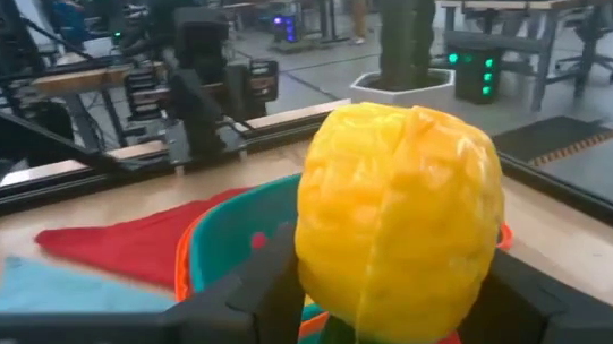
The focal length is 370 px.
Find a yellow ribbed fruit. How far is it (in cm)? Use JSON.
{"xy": [400, 216], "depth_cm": 7.0}
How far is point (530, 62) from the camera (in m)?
3.33
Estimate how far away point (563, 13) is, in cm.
298.7
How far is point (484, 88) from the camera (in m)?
3.33
